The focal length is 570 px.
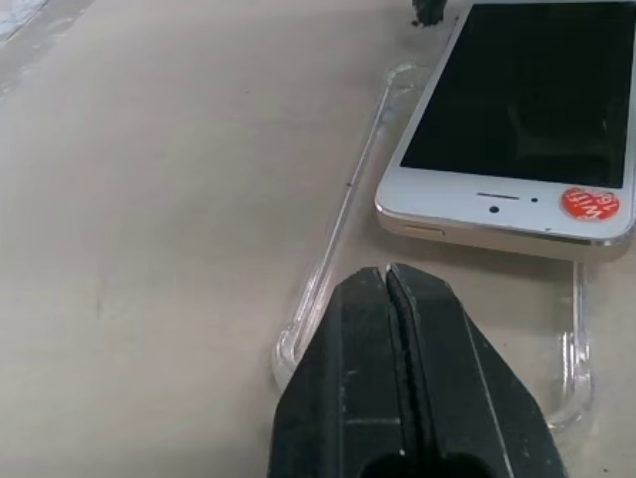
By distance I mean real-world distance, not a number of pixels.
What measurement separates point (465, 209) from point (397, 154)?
0.026 m

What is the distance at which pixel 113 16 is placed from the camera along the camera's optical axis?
254 millimetres

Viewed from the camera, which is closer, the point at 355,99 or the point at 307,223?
the point at 307,223

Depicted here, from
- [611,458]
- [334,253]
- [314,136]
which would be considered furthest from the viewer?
[314,136]

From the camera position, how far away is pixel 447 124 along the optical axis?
14.4 cm

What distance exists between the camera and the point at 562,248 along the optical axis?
0.112m

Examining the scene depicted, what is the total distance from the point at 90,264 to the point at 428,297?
0.102 metres

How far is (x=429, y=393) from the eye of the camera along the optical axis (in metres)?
0.063

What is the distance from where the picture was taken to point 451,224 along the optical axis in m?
0.121

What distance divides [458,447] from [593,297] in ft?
0.243

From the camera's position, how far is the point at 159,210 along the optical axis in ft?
0.522

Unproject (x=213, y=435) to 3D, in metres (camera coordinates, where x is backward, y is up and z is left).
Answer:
(-0.108, -0.038, 0.020)

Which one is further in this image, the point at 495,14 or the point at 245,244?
the point at 495,14

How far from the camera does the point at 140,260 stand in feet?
0.479

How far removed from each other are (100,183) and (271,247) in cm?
6.5

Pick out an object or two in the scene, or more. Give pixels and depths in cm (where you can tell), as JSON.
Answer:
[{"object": "white smartphone", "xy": [516, 107], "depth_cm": 14.4}, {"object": "clear plastic phone case", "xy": [340, 236]}]

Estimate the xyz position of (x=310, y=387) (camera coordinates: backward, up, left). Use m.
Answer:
(-0.067, -0.018, 0.001)

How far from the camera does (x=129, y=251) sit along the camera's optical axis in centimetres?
14.9
